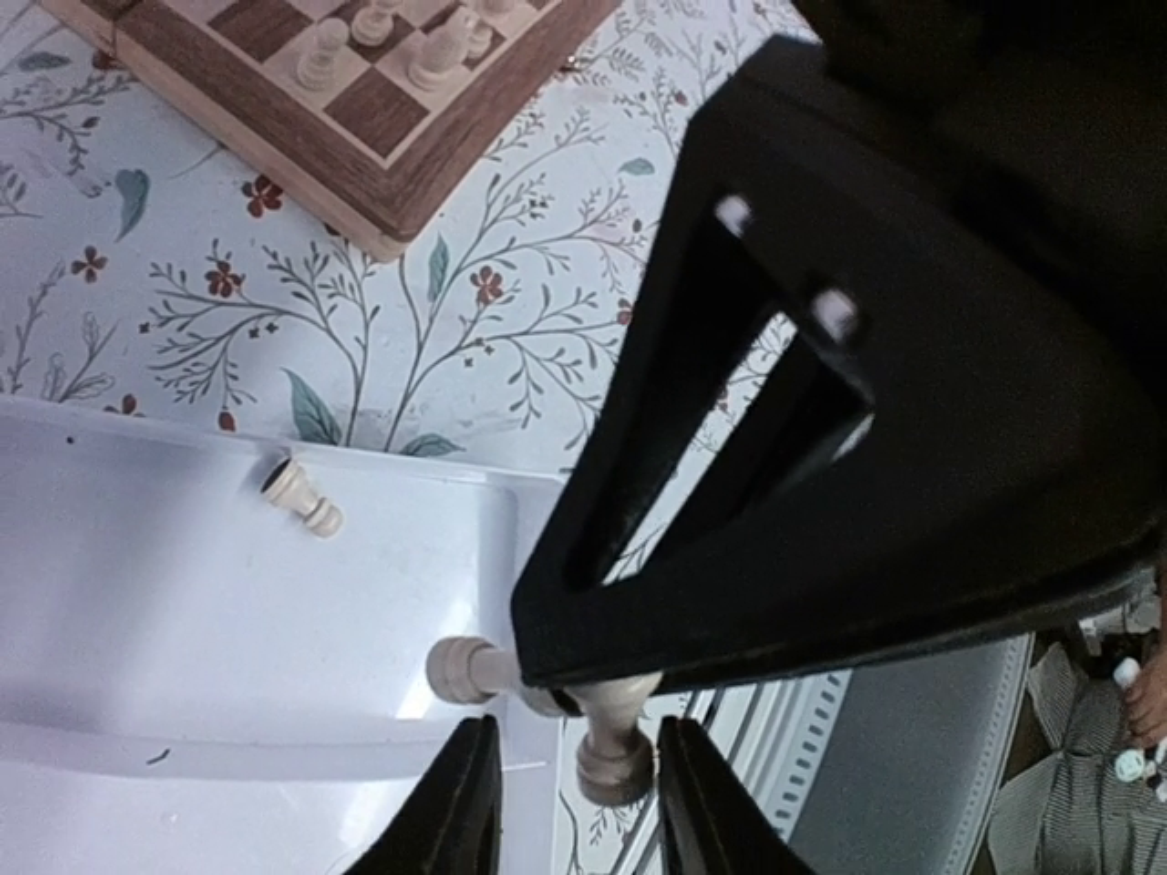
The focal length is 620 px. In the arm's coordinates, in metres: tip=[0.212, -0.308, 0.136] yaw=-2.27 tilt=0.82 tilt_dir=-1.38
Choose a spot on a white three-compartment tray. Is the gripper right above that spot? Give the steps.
White three-compartment tray: at (221, 710)
Where the gripper would land: (580, 743)
Gap right in the picture ≈ -0.054 m
Gap up in the picture ≈ -0.029 m, ignoring height (the point only appears above the landing spot because of the viewpoint)
Picture right, in the arm's axes = (cos(yaw), sin(yaw)) = (cos(-2.27), sin(-2.27)) = (-0.644, -0.765)
Picture up, in the arm's axes = (-sin(yaw), cos(yaw)) = (0.765, -0.644)
Move = gap right × picture right + gap up × picture up = -0.054 × (-0.644, -0.765) + (-0.029) × (0.765, -0.644) = (0.013, 0.060) m
New position = tip + move = (0.212, -0.308) + (0.013, 0.060) = (0.225, -0.248) m
Length of the move = √(0.013² + 0.060²) = 0.061 m
Lined up (within 0.02 m)? 0.061 ≥ 0.02, so no
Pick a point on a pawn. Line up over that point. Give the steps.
Pawn: at (318, 62)
Where the gripper would land: (580, 743)
Gap right in the picture ≈ -0.046 m
Gap up in the picture ≈ 0.194 m
Picture right, in the arm's axes = (cos(yaw), sin(yaw)) = (cos(-2.27), sin(-2.27)) = (-0.644, -0.765)
Picture up, in the arm's axes = (-sin(yaw), cos(yaw)) = (0.765, -0.644)
Move = gap right × picture right + gap up × picture up = -0.046 × (-0.644, -0.765) + 0.194 × (0.765, -0.644) = (0.178, -0.090) m
New position = tip + move = (0.212, -0.308) + (0.178, -0.090) = (0.390, -0.398) m
Length of the move = √(0.178² + (-0.090)²) = 0.199 m
Lined up already (within 0.02 m)? 0.199 ≥ 0.02, so no
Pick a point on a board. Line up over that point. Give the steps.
Board: at (371, 150)
Where the gripper would land: (580, 743)
Gap right in the picture ≈ -0.019 m
Gap up in the picture ≈ 0.164 m
Picture right, in the arm's axes = (cos(yaw), sin(yaw)) = (cos(-2.27), sin(-2.27)) = (-0.644, -0.765)
Picture up, in the arm's axes = (-sin(yaw), cos(yaw)) = (0.765, -0.644)
Move = gap right × picture right + gap up × picture up = -0.019 × (-0.644, -0.765) + 0.164 × (0.765, -0.644) = (0.138, -0.091) m
New position = tip + move = (0.212, -0.308) + (0.138, -0.091) = (0.350, -0.399) m
Length of the move = √(0.138² + (-0.091)²) = 0.165 m
Lined up already (within 0.02 m)? 0.165 ≥ 0.02, so no
